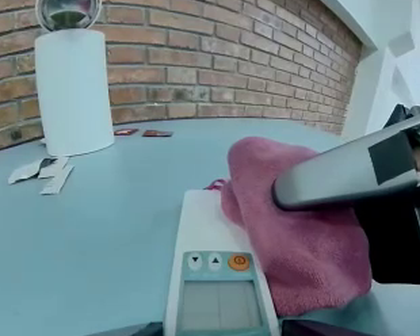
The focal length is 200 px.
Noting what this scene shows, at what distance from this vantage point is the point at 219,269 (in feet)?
0.358

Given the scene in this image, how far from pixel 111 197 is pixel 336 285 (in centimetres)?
22.0

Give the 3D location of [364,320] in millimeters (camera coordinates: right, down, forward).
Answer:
(96, 88, 83)

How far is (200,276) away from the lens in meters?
0.105

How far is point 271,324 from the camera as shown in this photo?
0.072 m

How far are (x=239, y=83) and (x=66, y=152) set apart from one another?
0.687m

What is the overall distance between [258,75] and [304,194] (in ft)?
2.908

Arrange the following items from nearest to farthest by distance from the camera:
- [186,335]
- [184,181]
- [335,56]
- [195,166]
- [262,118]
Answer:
[186,335] < [184,181] < [195,166] < [262,118] < [335,56]

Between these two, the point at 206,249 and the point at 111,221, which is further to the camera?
the point at 111,221

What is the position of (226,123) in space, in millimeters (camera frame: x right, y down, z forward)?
(56, -149, 700)

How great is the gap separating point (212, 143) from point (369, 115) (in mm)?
1582

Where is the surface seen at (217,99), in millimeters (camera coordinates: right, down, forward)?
(27, -263, 799)

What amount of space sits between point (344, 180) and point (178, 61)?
694 millimetres

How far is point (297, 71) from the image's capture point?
1.007 m

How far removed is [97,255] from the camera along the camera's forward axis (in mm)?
133

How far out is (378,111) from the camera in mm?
1436

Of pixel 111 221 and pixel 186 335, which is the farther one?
pixel 111 221

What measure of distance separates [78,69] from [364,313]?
467 millimetres

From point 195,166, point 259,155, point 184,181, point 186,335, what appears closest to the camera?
point 186,335

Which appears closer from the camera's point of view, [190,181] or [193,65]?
[190,181]

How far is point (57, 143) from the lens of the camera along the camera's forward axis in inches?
13.17

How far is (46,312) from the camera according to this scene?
0.085 metres

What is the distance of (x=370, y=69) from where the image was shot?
4.264ft
